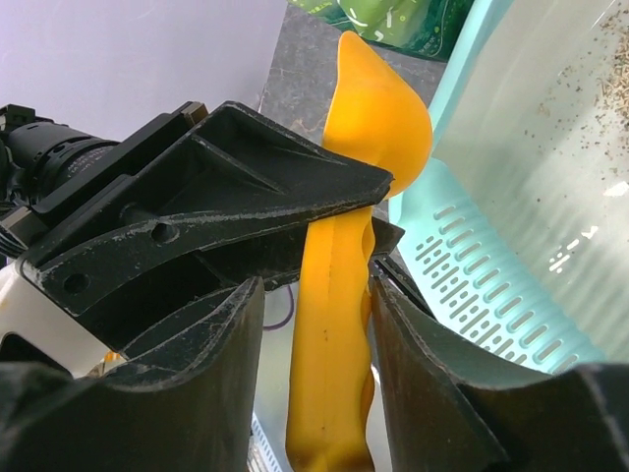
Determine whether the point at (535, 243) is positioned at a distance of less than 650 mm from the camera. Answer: Yep
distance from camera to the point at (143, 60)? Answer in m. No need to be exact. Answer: 0.75 m
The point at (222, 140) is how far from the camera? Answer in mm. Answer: 175 mm
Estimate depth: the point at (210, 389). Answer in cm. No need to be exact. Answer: 7 cm
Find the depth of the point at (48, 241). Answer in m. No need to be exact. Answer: 0.14 m
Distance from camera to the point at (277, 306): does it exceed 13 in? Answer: Yep
